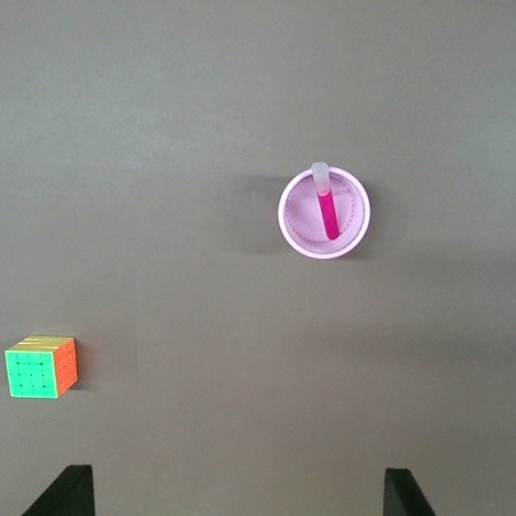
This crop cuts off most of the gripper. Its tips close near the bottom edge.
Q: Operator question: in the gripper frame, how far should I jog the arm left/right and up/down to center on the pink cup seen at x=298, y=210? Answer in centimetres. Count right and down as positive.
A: (+4.3, -14.2)
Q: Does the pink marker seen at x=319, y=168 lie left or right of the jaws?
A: right
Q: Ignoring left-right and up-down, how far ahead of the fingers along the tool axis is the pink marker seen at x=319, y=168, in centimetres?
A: 31.9
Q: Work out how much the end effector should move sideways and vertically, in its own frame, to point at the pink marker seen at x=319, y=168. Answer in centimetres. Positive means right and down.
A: (+5.6, -17.0)
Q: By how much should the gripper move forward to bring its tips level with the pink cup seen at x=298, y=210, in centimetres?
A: 42.3
